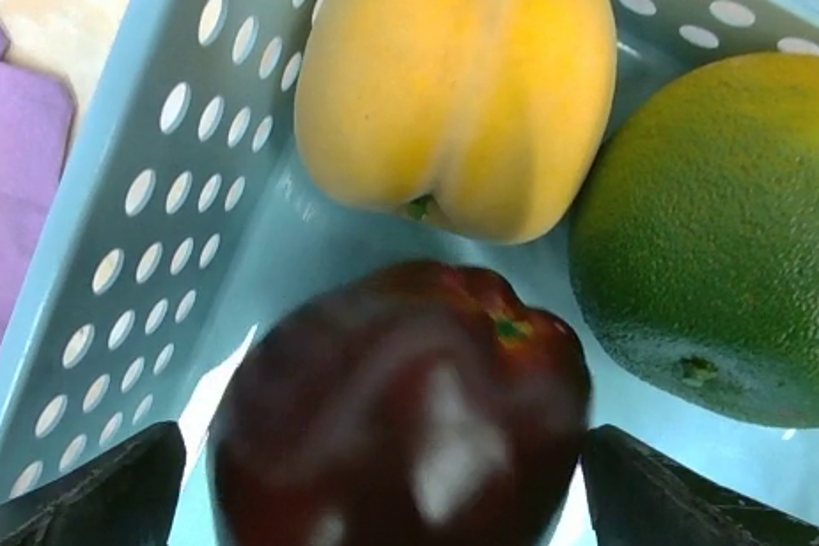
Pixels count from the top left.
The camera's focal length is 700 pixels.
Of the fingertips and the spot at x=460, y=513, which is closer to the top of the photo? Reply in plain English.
The fingertips are closer to the top edge than the spot at x=460, y=513.

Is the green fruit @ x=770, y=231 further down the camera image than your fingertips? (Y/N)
N.

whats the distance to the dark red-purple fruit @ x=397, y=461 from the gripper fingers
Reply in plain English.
The separation between the fingertips and the dark red-purple fruit @ x=397, y=461 measures 3.4 cm.

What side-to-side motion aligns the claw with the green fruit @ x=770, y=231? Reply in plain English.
The lateral shift required before the jaws line up with the green fruit @ x=770, y=231 is 6.1 cm right.

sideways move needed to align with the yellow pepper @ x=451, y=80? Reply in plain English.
I need to move sideways to line up with the yellow pepper @ x=451, y=80, and the move is 1.1 cm right.

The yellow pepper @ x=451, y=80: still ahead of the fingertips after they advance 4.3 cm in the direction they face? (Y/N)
N

